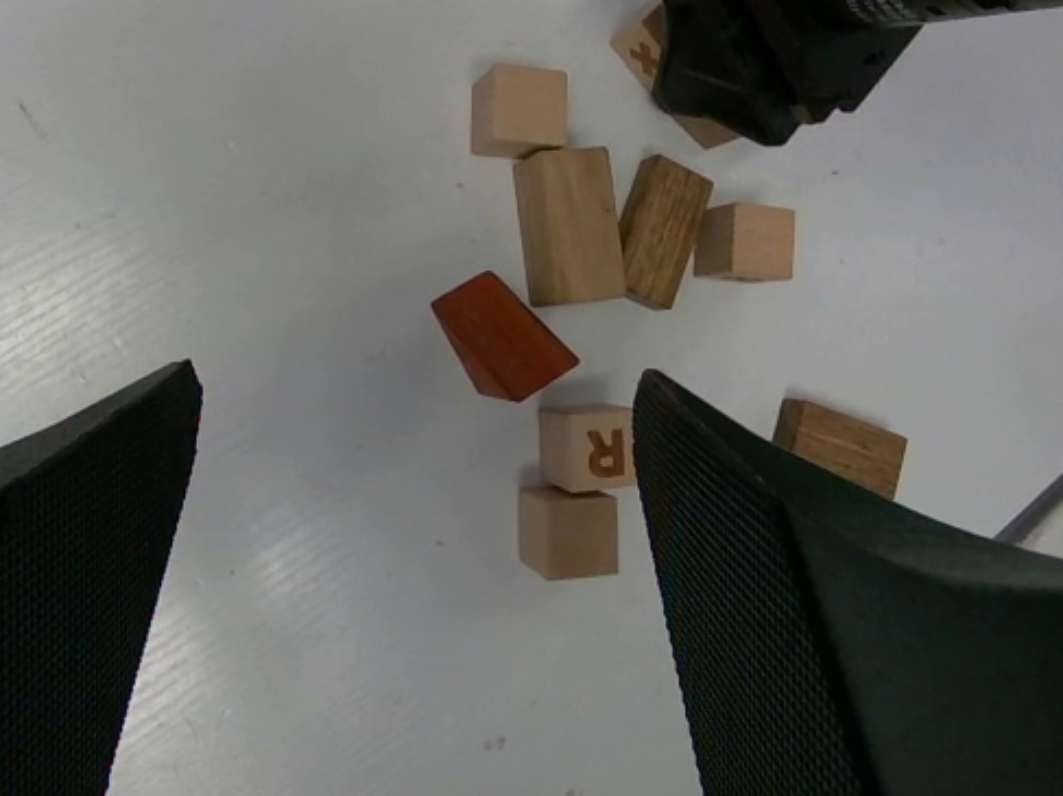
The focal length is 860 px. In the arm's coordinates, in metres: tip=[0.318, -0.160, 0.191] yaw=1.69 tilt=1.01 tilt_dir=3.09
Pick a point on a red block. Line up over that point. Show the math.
Red block: at (507, 350)
Going straight down, the gripper lands at: (304, 373)
Gap right in the picture ~ 0.073 m
Gap up in the picture ~ 0.009 m
Picture right, in the arm's axes = (cos(yaw), sin(yaw)) = (cos(1.69), sin(1.69)) = (-0.119, 0.993)
Picture up, in the arm's axes = (-sin(yaw), cos(yaw)) = (-0.993, -0.119)
Move = gap right * picture right + gap up * picture up = 0.073 * (-0.119, 0.993) + 0.009 * (-0.993, -0.119) = (-0.018, 0.071) m
Goal = tip + move = (0.318, -0.160) + (-0.018, 0.071) = (0.300, -0.089) m
Length of the move = sqrt((-0.018)**2 + 0.071**2) = 0.073 m
Lined up already (within 0.02 m)? 0.073 >= 0.02, so no
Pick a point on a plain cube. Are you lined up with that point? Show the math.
Plain cube: at (518, 101)
Going straight down, the gripper lands at: (304, 373)
Gap right in the picture ~ 0.074 m
Gap up in the picture ~ 0.103 m
Picture right, in the arm's axes = (cos(yaw), sin(yaw)) = (cos(1.69), sin(1.69)) = (-0.119, 0.993)
Picture up, in the arm's axes = (-sin(yaw), cos(yaw)) = (-0.993, -0.119)
Move = gap right * picture right + gap up * picture up = 0.074 * (-0.119, 0.993) + 0.103 * (-0.993, -0.119) = (-0.111, 0.061) m
Goal = tip + move = (0.318, -0.160) + (-0.111, 0.061) = (0.207, -0.099) m
Length of the move = sqrt((-0.111)**2 + 0.061**2) = 0.127 m
Lined up (within 0.02 m)? 0.127 >= 0.02, so no
